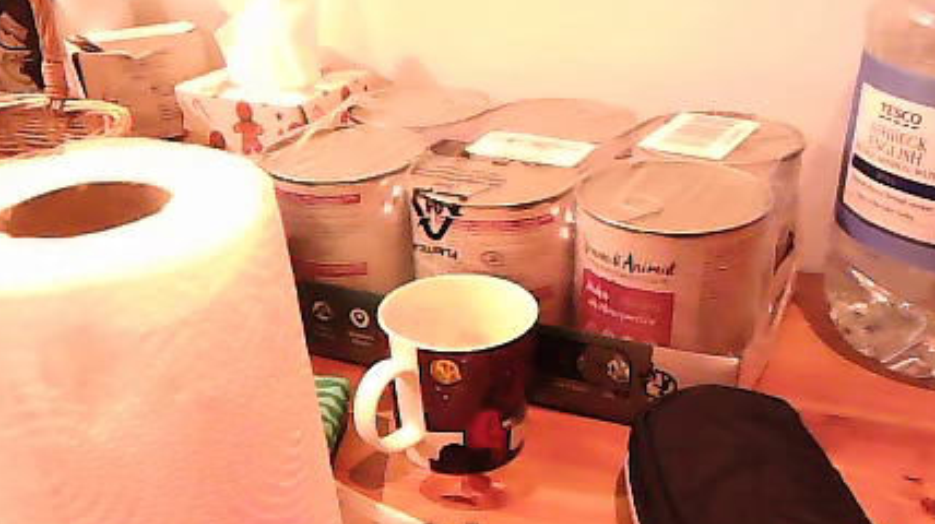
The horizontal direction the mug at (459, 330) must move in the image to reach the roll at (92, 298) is left.
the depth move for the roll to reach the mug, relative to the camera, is farther
